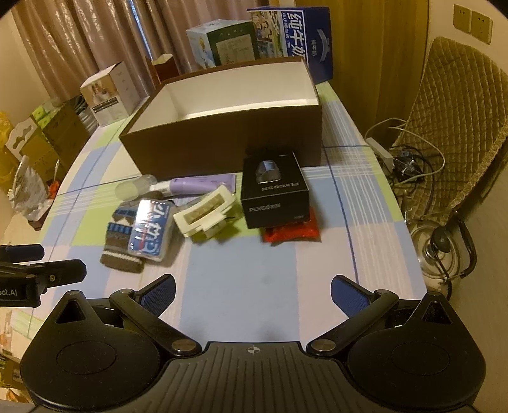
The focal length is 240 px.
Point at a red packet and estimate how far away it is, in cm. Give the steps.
Position in the image: (292, 232)
Endpoints: (267, 228), (318, 224)
Span in the image = sqrt((318 - 267)**2 + (228 - 224)**2) = 51 px
Real span ~ 6.8 cm
Distance from the camera = focal length * real span / span in the image = 240 * 6.8 / 51 = 32.0 cm
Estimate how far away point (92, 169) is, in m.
0.537
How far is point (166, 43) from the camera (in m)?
1.151
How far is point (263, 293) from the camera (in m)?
0.279
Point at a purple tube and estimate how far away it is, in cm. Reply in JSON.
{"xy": [194, 184], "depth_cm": 38.7}
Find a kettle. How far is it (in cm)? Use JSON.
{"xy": [441, 250], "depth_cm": 35.6}
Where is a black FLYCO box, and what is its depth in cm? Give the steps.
Position in the image: (274, 194)
Endpoints: (241, 193), (306, 183)
Span in the image = sqrt((306 - 241)**2 + (193 - 183)**2) = 66 px
Real span ~ 7.9 cm
Distance from the camera = focal length * real span / span in the image = 240 * 7.9 / 66 = 28.7 cm
